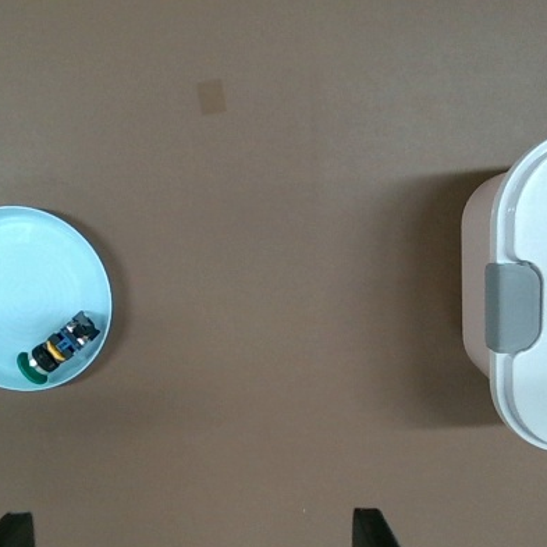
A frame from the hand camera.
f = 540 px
Can you tell me whether moving the gripper 30cm forward would leave its fingertips short of the plate at [3, 276]?
(A) No (B) Yes
B

Is the gripper to the left or right of the switch at [61, 350] in the image?
(A) left (B) right
B

Would shifting the plate at [3, 276] to the right be the way to align it with the stationary gripper?
(A) No (B) Yes
B

